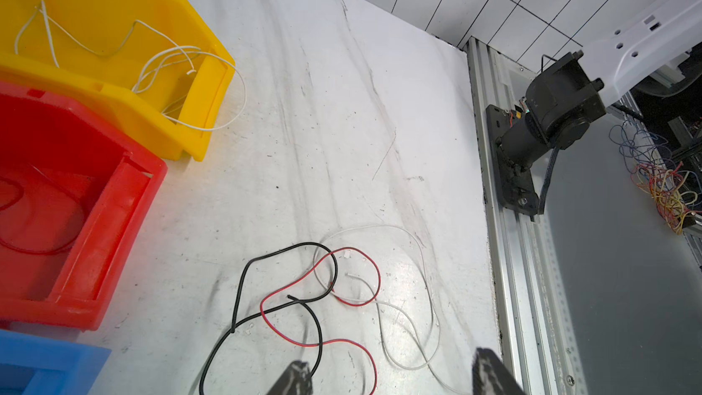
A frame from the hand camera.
In the eye-in-hand camera, the up/down gap between the gripper's aim and the red bin at x=58, y=182 is 0.9 centimetres up.
The distance from the fingertips to the yellow plastic bin at x=94, y=1 is 33.6 centimetres.
With respect to the fingers, the red bin at x=58, y=182 is located on the left.
The remaining forward travel before the fingers are even with the red bin at x=58, y=182 is 13.5 centimetres.
